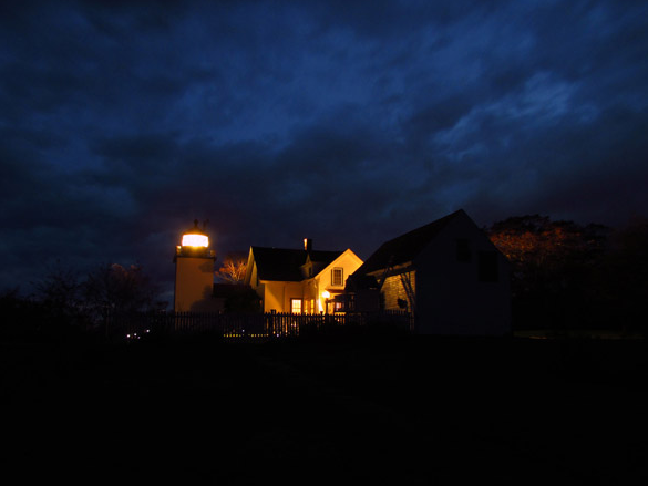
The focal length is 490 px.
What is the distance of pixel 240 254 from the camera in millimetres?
51638

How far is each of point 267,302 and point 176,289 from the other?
8793mm

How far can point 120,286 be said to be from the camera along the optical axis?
1653 inches

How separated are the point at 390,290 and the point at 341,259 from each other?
8.35 meters

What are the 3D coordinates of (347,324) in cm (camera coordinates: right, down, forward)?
(98, 347, 2066)

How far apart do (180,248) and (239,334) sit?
11.1 meters

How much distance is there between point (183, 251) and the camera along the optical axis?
1199 inches

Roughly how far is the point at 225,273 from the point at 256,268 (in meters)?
11.2

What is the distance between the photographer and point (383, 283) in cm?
2997

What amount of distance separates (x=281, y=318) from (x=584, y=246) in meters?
29.1

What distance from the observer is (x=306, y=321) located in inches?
876

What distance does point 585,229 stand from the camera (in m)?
43.3

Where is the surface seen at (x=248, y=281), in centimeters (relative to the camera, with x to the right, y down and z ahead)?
(-689, 355, 4459)

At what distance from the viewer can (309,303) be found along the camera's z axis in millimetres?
38807

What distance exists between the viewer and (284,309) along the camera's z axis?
3861 cm

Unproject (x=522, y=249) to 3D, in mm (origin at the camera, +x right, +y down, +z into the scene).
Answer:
(16104, 540, 39717)

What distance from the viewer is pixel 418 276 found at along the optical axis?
2583 cm

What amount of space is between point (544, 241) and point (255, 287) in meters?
23.8
